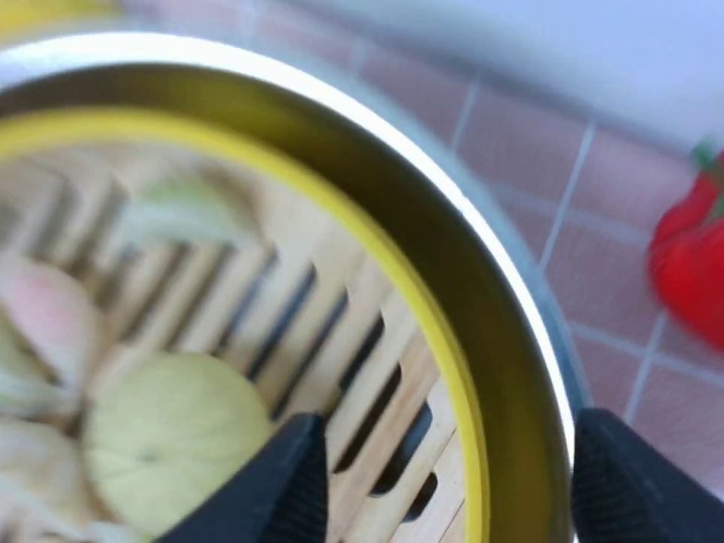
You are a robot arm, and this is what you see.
<question>Estimate the real-world distance between point 320,461 and point 142,96.
A. 77.9 centimetres B. 40.7 centimetres C. 21.3 centimetres D. 11.1 centimetres</question>
<answer>D.</answer>
<question>Tell me how far into the scene point 62,506 sits, measured from the camera.
A. 11.9 centimetres B. 20.5 centimetres</question>
<answer>B.</answer>
<question>Estimate how far from the lens point 89,217 is.
A. 10.4 centimetres B. 21.1 centimetres</question>
<answer>B.</answer>
<question>I'm checking: point 344,161 further than 9 centimetres from the camera?
A. No B. Yes</question>
<answer>B.</answer>
<question>How much distance separates the camera from point 145,456?
A. 18.6 centimetres B. 4.3 centimetres C. 8.9 centimetres D. 39.0 centimetres</question>
<answer>A.</answer>
<question>Estimate the camera's range to point 581,219.
A. 35.3 centimetres B. 24.7 centimetres</question>
<answer>B.</answer>
<question>Camera distance of point 142,96?
A. 28.5 centimetres B. 17.8 centimetres</question>
<answer>B.</answer>
